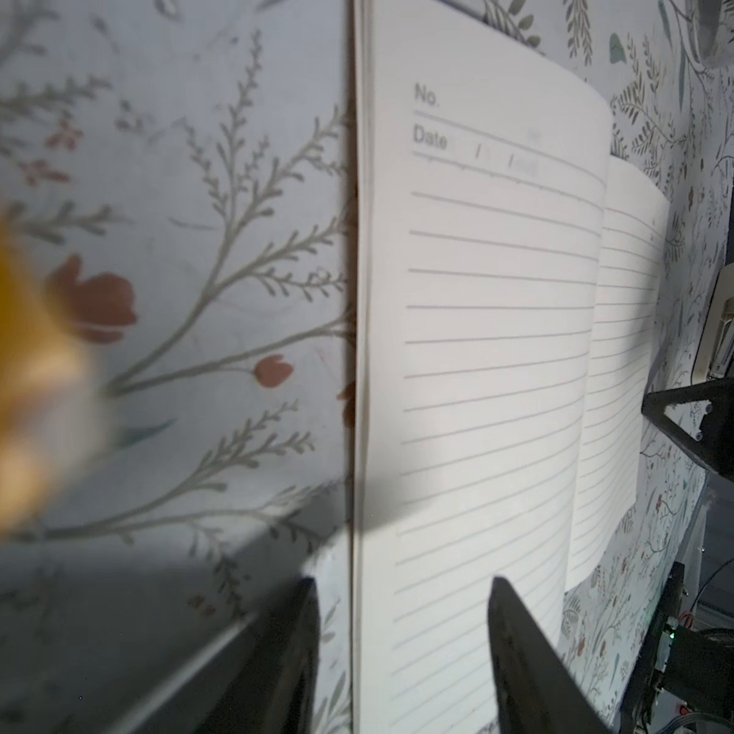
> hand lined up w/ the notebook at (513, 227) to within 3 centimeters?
No.
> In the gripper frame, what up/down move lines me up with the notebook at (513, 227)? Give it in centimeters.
Up by 6.6 centimeters.
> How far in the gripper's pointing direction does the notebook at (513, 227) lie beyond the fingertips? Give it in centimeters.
~6.9 centimeters.
